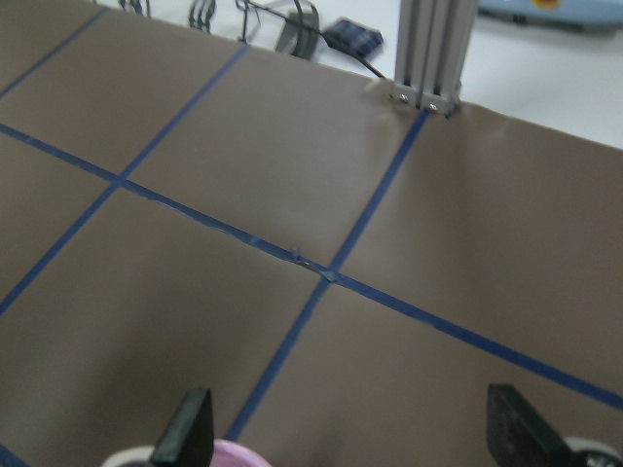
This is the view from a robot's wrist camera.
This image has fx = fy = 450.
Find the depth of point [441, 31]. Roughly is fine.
It's about 0.39 m away.
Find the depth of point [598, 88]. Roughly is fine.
It's about 0.56 m away.
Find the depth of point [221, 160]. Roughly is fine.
It's about 0.47 m away.
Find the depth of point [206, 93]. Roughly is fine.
It's about 0.52 m away.
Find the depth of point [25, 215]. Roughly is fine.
It's about 0.45 m away.
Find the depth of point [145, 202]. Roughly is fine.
It's about 0.45 m away.
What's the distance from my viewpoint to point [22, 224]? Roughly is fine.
Point [22, 224] sits about 0.45 m away.
